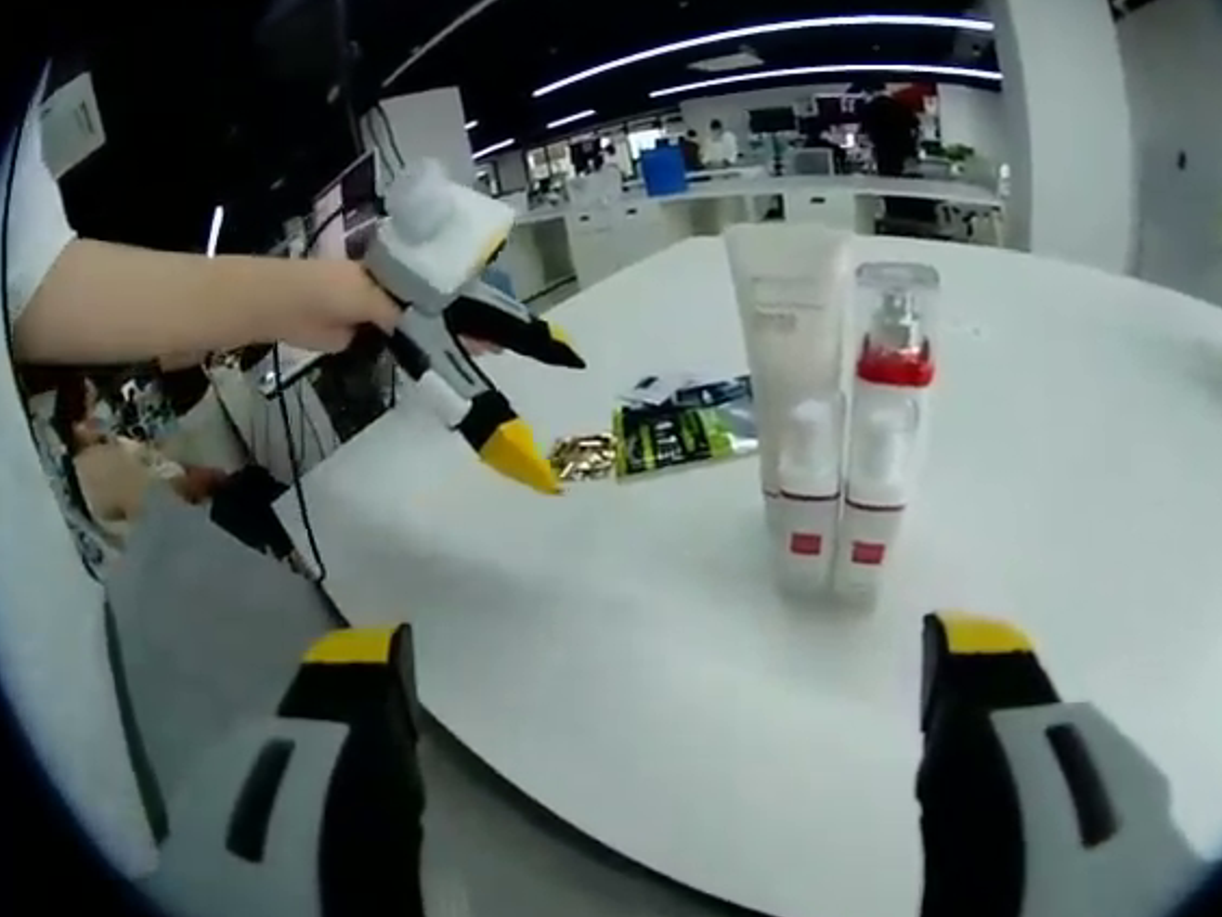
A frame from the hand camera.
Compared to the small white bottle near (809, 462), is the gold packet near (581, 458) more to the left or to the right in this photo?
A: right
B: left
B
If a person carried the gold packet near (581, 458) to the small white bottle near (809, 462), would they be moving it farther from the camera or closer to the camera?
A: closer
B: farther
A
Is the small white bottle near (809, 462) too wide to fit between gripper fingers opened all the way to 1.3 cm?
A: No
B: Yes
B
